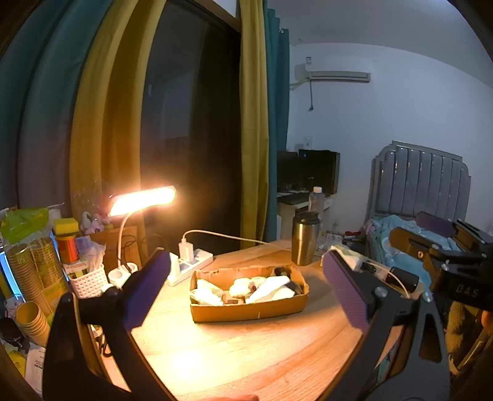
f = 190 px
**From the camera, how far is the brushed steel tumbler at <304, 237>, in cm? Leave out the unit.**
54.8

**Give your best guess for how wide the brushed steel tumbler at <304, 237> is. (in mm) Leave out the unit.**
81

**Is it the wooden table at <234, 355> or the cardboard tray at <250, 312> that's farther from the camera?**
cardboard tray

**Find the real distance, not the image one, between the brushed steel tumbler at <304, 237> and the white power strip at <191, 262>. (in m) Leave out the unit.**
0.357

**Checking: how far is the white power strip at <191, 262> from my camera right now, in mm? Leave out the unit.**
548

